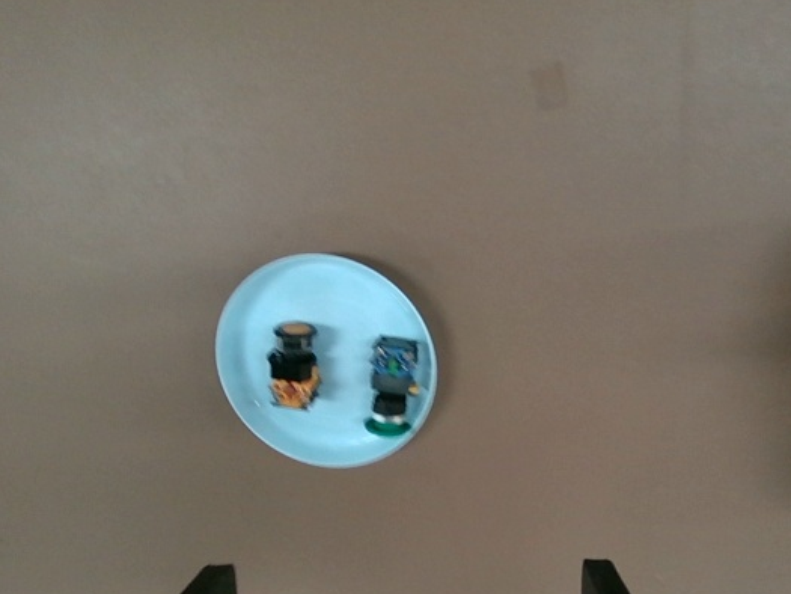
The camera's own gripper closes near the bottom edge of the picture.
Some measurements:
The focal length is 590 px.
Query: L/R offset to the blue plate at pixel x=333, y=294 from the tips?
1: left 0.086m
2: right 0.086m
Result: 1
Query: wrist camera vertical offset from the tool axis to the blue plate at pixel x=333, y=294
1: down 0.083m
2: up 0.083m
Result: 2
